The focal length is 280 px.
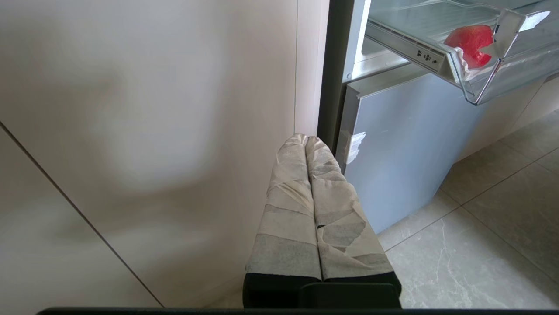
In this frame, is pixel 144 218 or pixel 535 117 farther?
pixel 535 117

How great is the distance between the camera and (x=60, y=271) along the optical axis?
0.609m

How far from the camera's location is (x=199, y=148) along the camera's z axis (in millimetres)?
572

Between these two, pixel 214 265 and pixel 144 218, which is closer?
pixel 144 218

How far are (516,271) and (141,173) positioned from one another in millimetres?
1359

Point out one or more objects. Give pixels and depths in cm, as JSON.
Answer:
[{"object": "pale cabinet", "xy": [153, 131], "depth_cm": 50.1}]

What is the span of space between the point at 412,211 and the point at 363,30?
0.913 m

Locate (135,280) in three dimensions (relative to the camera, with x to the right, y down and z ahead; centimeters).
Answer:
(-36.2, 31.7, 75.1)

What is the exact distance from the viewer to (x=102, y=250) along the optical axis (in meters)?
0.626

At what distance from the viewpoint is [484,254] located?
114.0 centimetres

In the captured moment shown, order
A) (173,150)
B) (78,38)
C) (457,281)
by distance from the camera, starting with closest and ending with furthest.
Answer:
1. (78,38)
2. (173,150)
3. (457,281)

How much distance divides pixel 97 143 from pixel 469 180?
1539 millimetres

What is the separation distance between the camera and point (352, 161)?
0.711 m

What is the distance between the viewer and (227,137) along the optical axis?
0.587 metres

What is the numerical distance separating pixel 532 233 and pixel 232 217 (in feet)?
4.176

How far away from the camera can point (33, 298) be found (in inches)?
24.51

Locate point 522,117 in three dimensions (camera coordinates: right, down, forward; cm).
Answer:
(122.9, -19.9, 142.9)

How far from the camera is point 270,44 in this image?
0.499 metres
